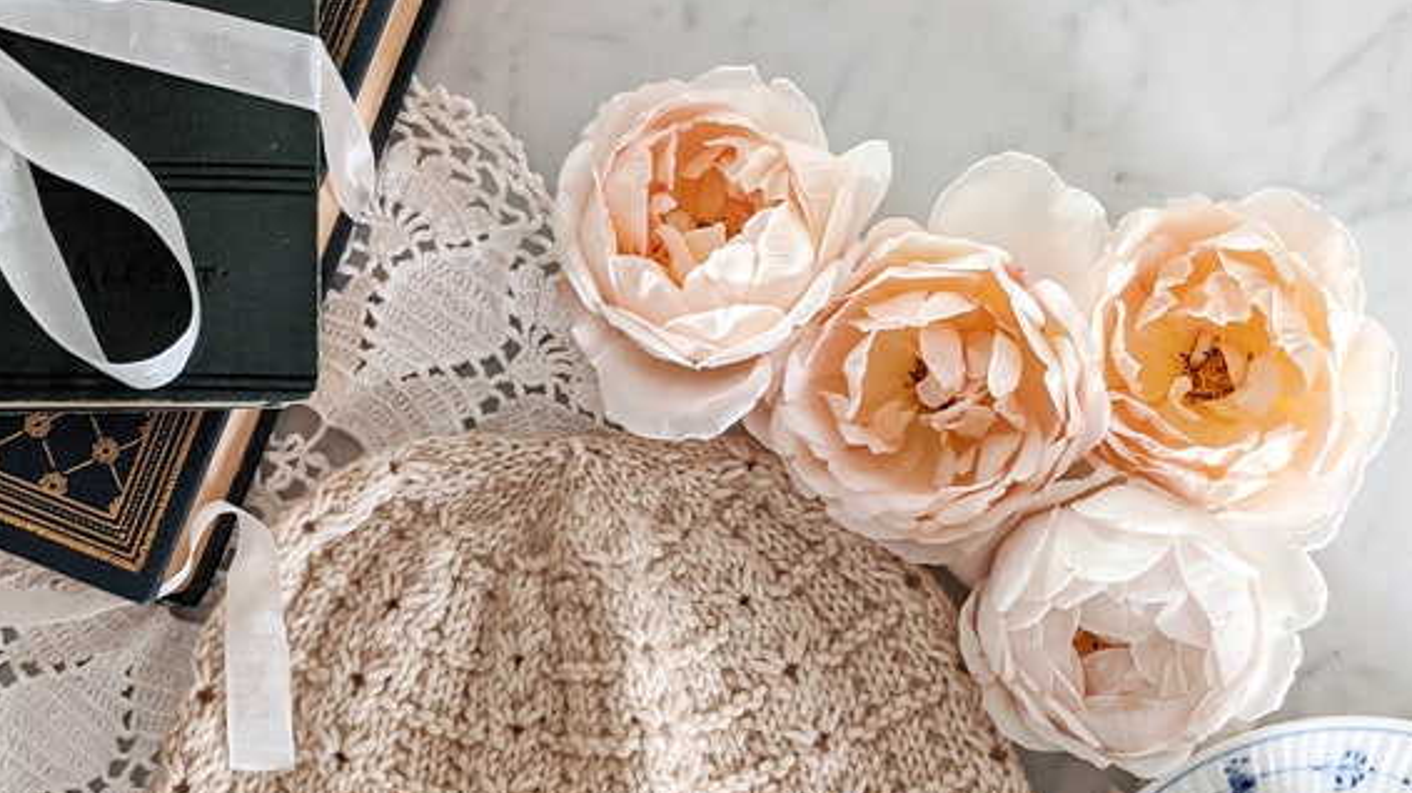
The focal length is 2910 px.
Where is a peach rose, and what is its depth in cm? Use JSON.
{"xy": [946, 367], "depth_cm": 58.3}
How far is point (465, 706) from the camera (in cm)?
63.4
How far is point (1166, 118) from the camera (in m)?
0.643
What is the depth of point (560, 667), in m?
0.623
